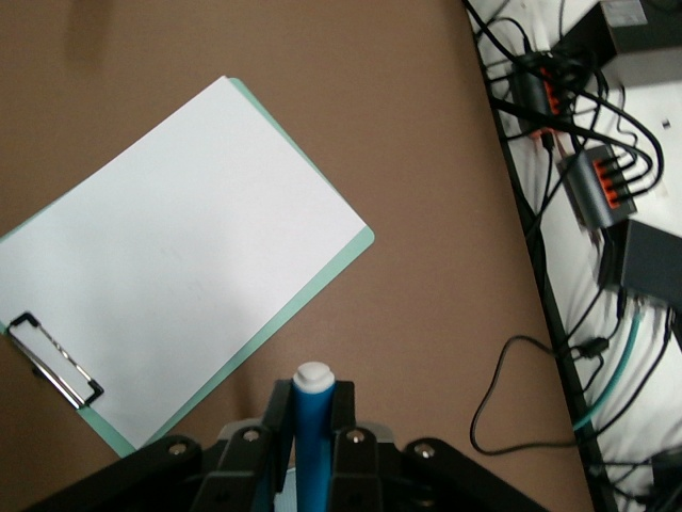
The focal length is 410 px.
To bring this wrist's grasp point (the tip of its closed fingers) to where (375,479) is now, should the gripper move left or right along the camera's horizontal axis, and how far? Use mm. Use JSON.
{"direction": "right", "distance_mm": 18}

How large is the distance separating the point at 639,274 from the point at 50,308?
0.606 meters

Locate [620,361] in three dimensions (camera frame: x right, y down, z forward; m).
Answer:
(0.319, 0.119, 0.470)

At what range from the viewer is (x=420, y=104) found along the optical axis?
1.514 ft

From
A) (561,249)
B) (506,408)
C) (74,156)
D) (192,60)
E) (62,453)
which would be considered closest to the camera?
(62,453)

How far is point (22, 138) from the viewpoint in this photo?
370 mm

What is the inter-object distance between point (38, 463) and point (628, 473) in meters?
0.590

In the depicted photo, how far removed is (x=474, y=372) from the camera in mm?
436

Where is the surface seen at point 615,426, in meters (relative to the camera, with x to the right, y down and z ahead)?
(0.310, 0.192, 0.465)

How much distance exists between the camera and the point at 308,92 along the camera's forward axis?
1.424ft

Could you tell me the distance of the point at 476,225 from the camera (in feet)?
1.503

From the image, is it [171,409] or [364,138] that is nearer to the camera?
[171,409]

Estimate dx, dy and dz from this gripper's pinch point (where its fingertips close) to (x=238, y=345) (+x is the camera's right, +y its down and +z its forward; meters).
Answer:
(-0.088, 0.022, 0.222)

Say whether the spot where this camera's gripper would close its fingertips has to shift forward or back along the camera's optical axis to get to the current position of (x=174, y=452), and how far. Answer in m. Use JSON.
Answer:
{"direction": "back", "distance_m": 0.056}

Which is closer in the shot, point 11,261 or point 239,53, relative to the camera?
point 11,261

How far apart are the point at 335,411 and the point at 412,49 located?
0.447m

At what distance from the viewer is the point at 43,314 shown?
0.355 meters

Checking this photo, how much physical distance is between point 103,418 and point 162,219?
7.21 inches

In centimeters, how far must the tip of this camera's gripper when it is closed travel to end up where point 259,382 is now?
24.1

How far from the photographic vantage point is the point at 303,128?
1.404 ft

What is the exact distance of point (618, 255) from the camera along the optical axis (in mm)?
471

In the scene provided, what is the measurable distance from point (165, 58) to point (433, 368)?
41.4cm

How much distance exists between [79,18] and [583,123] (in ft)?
1.832

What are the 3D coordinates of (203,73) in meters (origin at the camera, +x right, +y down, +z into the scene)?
(-0.142, -0.186, 0.412)

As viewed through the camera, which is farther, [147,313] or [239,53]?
[239,53]

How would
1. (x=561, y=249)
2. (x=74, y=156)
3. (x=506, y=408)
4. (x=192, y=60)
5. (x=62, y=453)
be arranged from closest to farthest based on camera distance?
(x=62, y=453) → (x=74, y=156) → (x=192, y=60) → (x=506, y=408) → (x=561, y=249)

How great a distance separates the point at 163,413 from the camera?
365 mm
